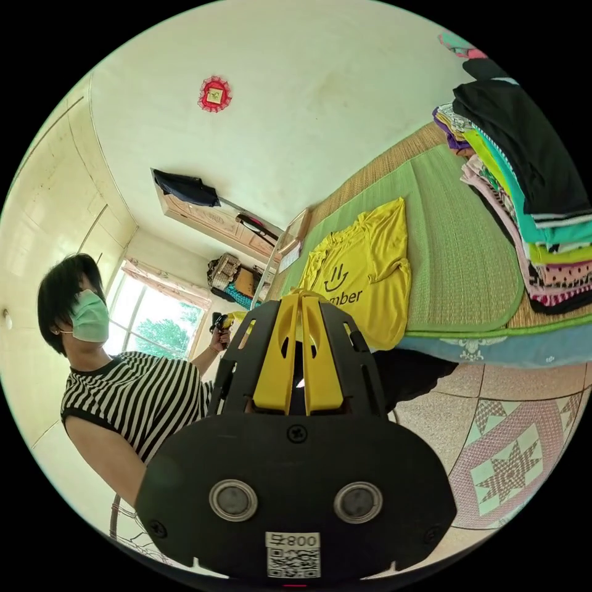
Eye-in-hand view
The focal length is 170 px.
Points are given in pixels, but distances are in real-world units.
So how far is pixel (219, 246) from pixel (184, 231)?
0.66 m
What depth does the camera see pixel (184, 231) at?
2.27 m
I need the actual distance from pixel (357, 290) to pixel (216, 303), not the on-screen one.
3.04 m
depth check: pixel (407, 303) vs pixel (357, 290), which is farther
pixel (357, 290)
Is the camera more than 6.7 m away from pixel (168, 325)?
nope
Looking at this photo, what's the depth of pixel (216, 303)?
3.03 m
